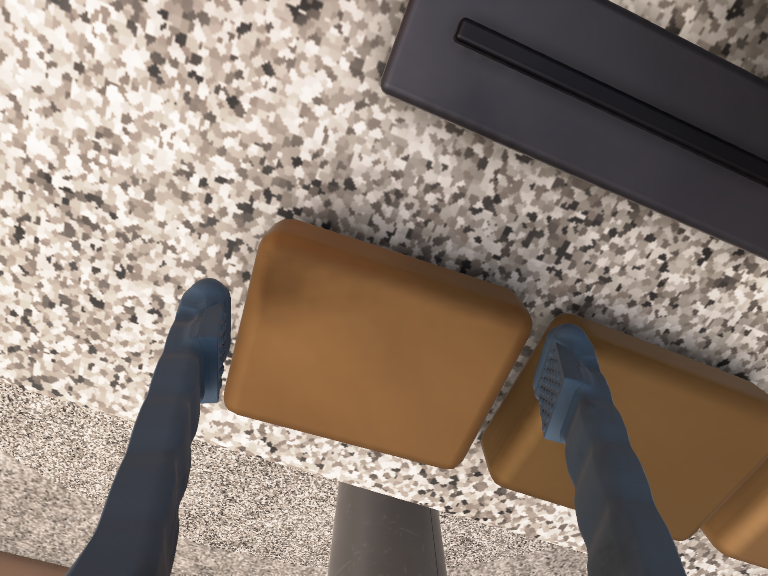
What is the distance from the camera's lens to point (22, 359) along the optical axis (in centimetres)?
24.3

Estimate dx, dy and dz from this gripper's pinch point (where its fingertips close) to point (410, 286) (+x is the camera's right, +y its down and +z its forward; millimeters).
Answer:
(10, -20, 9)

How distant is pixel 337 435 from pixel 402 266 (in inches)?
3.61

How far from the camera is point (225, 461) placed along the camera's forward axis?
3.886 ft

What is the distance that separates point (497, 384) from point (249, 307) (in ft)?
0.393

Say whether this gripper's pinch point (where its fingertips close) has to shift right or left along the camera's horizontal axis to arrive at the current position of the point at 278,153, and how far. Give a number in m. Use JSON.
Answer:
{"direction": "left", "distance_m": 0.051}

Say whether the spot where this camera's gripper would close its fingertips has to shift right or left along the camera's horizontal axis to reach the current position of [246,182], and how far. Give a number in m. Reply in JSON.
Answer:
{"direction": "left", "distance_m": 0.067}

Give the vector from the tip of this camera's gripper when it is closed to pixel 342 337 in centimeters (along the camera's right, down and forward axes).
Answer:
(-2.0, 0.3, 1.6)

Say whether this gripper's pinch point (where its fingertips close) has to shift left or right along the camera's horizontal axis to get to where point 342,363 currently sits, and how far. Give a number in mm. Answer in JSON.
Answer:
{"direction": "left", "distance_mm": 21}

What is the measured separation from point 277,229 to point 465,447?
141 mm

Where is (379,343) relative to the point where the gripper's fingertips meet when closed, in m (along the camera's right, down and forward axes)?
(-0.004, 0.006, 0.018)

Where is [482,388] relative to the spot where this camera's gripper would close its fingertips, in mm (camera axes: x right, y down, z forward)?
(45, 28, 27)

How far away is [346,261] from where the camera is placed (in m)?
0.182

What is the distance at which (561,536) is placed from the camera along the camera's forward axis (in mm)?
298

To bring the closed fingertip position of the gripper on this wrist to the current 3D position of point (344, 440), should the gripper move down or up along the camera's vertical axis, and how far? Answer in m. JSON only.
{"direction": "down", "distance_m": 0.057}

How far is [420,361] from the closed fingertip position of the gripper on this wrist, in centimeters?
3.0

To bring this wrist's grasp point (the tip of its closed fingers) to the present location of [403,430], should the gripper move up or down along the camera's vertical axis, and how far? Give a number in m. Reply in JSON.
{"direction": "down", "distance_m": 0.051}

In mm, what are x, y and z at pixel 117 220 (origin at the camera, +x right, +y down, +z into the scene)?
(-132, -33, 212)

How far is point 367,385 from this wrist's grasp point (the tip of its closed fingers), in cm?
3.9

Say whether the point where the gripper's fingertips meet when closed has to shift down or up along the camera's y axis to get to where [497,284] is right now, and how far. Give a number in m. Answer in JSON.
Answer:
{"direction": "up", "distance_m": 0.021}
